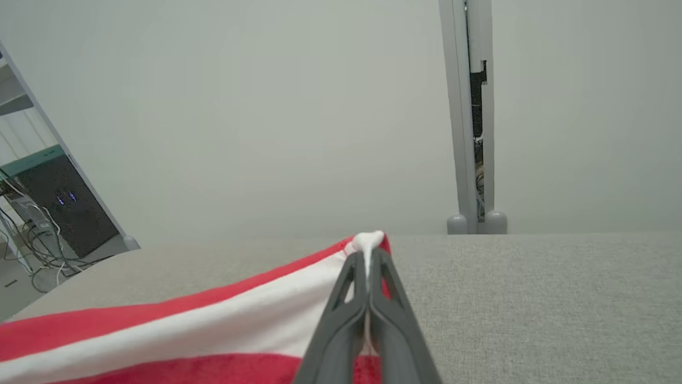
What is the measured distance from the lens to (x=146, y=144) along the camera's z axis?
790 mm

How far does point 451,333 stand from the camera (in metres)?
0.213

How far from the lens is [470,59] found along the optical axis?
0.512 meters

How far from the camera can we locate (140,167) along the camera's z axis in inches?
32.64

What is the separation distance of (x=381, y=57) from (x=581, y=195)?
410mm

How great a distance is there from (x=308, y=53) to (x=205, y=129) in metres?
0.288

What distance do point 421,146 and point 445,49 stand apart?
0.155 metres

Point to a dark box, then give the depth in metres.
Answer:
(60,201), 1.457 metres

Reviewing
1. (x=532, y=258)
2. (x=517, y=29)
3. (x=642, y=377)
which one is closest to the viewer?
(x=642, y=377)

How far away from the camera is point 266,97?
64.1 centimetres

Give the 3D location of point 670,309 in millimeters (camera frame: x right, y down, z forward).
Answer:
(223, 78, 187)

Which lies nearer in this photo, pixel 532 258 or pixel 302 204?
pixel 532 258

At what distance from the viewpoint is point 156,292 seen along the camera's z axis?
410 millimetres

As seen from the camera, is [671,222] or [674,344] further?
[671,222]

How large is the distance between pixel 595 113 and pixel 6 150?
2.738m

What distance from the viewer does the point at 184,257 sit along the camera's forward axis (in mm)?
508

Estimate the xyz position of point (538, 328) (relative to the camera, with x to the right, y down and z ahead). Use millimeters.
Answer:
(135, 93, 199)

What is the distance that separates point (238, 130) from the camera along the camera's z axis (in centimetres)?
69.3
